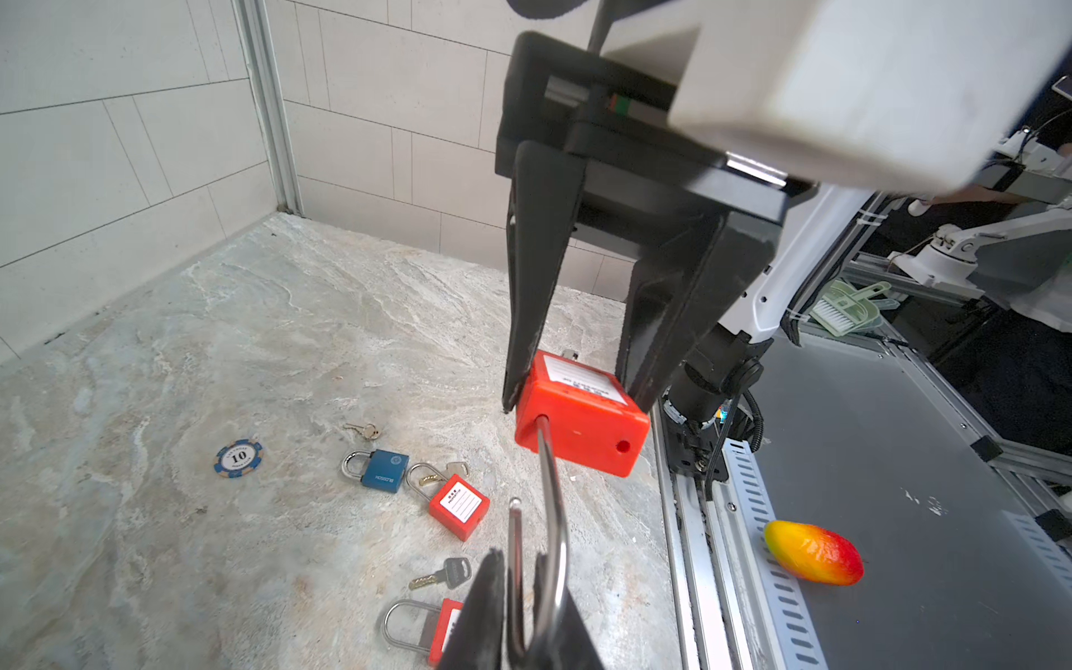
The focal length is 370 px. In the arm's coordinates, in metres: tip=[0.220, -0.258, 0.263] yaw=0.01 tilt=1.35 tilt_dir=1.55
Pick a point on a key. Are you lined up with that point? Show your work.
Key: at (455, 573)
Spot straight below the gripper: (513, 572)
Error right in the image ≈ -0.016 m
Error up in the image ≈ 0.102 m
Image right, in the arm's axes = (cos(yaw), sin(yaw)) = (cos(0.01), sin(0.01)) = (1.000, 0.010)
Image up, in the arm's axes = (-sin(yaw), cos(yaw)) = (-0.010, 1.000)
Move = error right · image right + error up · image up = -0.016 · (1.000, 0.010) + 0.102 · (-0.010, 1.000) = (-0.017, 0.102) m
Target = tip + move = (0.220, -0.258) + (-0.017, 0.102) = (0.203, -0.156) m
Length of the move = √((-0.017)² + 0.102²) = 0.103 m
Lined up (within 0.02 m)? 0.103 ≥ 0.02, so no
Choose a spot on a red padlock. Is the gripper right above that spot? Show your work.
Red padlock: at (601, 426)
Spot straight below the gripper: (513, 572)
Error right in the image ≈ 0.024 m
Error up in the image ≈ 0.034 m
Image right, in the arm's axes = (cos(yaw), sin(yaw)) = (cos(0.01), sin(0.01)) = (1.000, 0.010)
Image up, in the arm's axes = (-sin(yaw), cos(yaw)) = (-0.010, 1.000)
Move = error right · image right + error up · image up = 0.024 · (1.000, 0.010) + 0.034 · (-0.010, 1.000) = (0.024, 0.034) m
Target = tip + move = (0.220, -0.258) + (0.024, 0.034) = (0.244, -0.224) m
Length of the move = √(0.024² + 0.034²) = 0.042 m
Lined up (within 0.02 m)? 0.042 ≥ 0.02, so no
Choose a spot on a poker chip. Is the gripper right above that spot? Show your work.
Poker chip: at (240, 456)
Spot straight below the gripper: (513, 572)
Error right in the image ≈ -0.238 m
Error up in the image ≈ 0.189 m
Image right, in the arm's axes = (cos(yaw), sin(yaw)) = (cos(0.01), sin(0.01)) = (1.000, 0.010)
Image up, in the arm's axes = (-sin(yaw), cos(yaw)) = (-0.010, 1.000)
Move = error right · image right + error up · image up = -0.238 · (1.000, 0.010) + 0.189 · (-0.010, 1.000) = (-0.240, 0.187) m
Target = tip + move = (0.220, -0.258) + (-0.240, 0.187) = (-0.020, -0.071) m
Length of the move = √((-0.240)² + 0.187²) = 0.304 m
Lined up (within 0.02 m)? 0.304 ≥ 0.02, so no
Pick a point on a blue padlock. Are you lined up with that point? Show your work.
Blue padlock: at (385, 468)
Spot straight below the gripper: (513, 572)
Error right in the image ≈ -0.096 m
Error up in the image ≈ 0.184 m
Image right, in the arm's axes = (cos(yaw), sin(yaw)) = (cos(0.01), sin(0.01)) = (1.000, 0.010)
Image up, in the arm's axes = (-sin(yaw), cos(yaw)) = (-0.010, 1.000)
Move = error right · image right + error up · image up = -0.096 · (1.000, 0.010) + 0.184 · (-0.010, 1.000) = (-0.098, 0.183) m
Target = tip + move = (0.220, -0.258) + (-0.098, 0.183) = (0.122, -0.075) m
Length of the move = √((-0.098)² + 0.183²) = 0.208 m
Lined up (within 0.02 m)? 0.208 ≥ 0.02, so no
